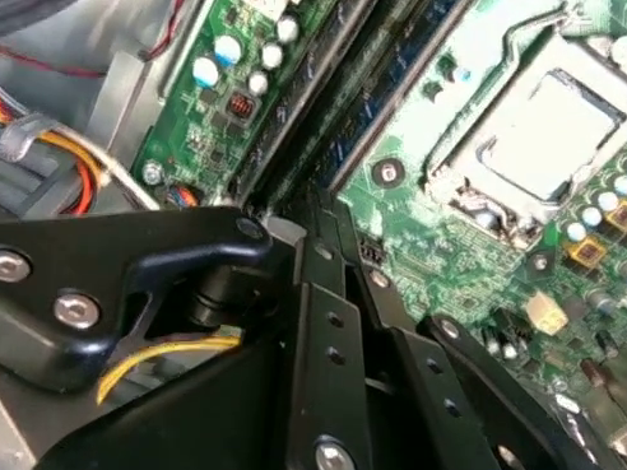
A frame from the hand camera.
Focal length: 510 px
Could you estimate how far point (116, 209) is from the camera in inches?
7.8 inches.
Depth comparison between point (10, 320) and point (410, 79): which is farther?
I think point (410, 79).
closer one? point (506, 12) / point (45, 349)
It looks like point (45, 349) is nearer.
